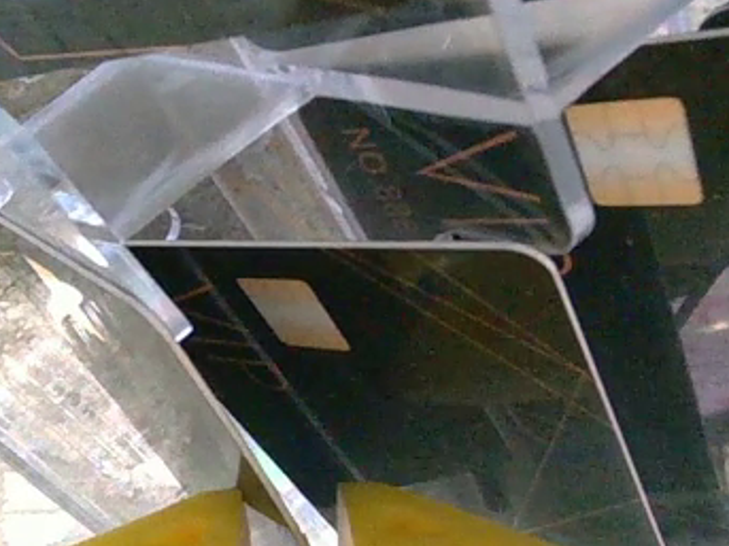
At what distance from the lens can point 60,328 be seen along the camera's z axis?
0.395 ft

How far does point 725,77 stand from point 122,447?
0.359ft

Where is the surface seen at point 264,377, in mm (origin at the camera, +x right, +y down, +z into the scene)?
(-11, 12, 93)

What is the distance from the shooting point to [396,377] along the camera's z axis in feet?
0.276

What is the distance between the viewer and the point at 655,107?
0.061m

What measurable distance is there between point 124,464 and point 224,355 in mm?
56

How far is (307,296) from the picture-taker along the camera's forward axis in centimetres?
7.9

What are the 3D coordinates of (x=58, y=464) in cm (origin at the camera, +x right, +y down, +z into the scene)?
(-4.9, 3.0, 13.0)

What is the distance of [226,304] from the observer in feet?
0.276

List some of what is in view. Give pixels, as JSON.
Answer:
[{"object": "clear acrylic stand", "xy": [134, 137]}]

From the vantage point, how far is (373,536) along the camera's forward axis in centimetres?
7.9

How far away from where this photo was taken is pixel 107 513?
140 mm

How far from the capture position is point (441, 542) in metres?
0.078
